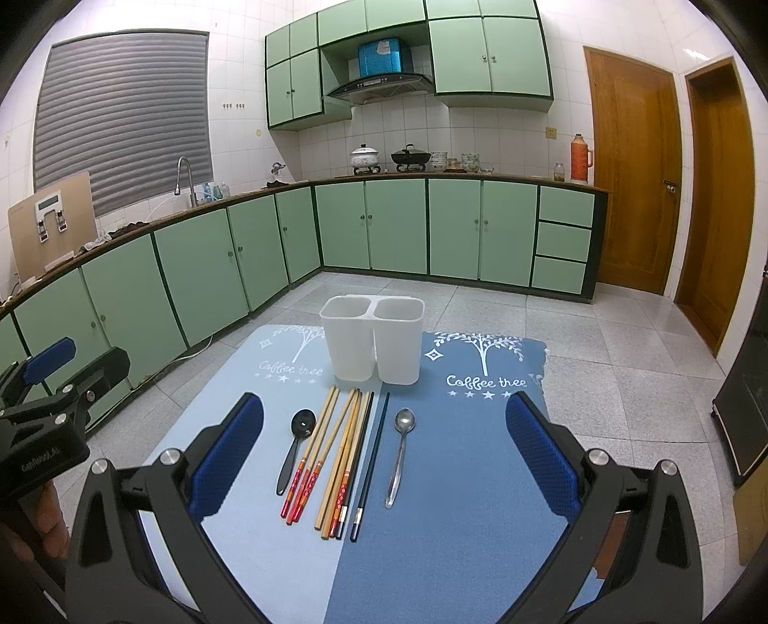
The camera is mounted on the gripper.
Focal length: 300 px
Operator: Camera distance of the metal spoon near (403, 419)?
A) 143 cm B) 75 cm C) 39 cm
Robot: C) 39 cm
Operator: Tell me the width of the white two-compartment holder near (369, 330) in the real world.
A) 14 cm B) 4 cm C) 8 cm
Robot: A) 14 cm
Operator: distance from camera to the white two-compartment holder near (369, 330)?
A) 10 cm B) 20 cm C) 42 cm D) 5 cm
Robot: C) 42 cm
